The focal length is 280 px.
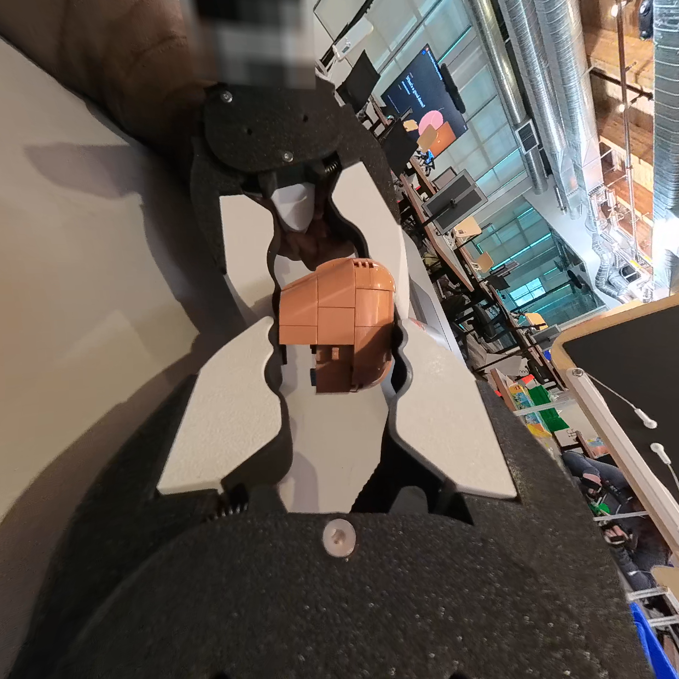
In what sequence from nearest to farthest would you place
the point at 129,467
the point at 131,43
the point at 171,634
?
the point at 171,634 < the point at 129,467 < the point at 131,43

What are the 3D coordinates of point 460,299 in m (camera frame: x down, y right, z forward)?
(-0.594, 1.804, 4.256)

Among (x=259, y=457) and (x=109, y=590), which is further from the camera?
(x=259, y=457)

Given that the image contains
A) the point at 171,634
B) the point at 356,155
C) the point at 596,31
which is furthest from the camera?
the point at 596,31

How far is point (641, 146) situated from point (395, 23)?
4135mm

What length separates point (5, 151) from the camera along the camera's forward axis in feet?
0.469

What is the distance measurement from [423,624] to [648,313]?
57.2cm

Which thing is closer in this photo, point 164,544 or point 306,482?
point 164,544

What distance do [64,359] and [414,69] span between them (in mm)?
5909

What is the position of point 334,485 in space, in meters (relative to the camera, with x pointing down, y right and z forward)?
(0.100, -0.003, 0.195)

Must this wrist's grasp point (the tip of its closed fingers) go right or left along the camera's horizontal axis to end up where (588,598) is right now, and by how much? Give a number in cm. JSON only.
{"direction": "right", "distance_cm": 4.2}

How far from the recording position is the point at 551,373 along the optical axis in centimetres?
464.4

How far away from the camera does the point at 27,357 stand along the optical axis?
0.369 feet

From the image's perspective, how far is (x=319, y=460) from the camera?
7.69 inches

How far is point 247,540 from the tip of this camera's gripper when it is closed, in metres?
0.106

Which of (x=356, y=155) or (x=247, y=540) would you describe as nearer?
(x=247, y=540)

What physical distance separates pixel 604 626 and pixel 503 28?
22.146ft

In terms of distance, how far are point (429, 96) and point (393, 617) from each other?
19.488ft

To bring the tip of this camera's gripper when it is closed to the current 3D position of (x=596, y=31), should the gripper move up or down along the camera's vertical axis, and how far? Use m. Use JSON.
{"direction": "up", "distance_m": 3.745}

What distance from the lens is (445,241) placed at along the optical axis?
9.209 feet

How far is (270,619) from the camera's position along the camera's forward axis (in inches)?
1.61

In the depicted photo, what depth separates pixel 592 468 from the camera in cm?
159.4

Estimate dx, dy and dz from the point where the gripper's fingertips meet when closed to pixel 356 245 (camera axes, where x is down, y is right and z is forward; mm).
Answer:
(-46, 10, 20)

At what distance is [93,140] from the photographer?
0.186 meters

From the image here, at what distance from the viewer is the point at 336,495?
0.191 meters

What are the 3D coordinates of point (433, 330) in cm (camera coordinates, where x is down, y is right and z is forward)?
(-1.3, 13.3, 40.3)

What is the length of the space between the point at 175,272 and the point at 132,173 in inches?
3.21
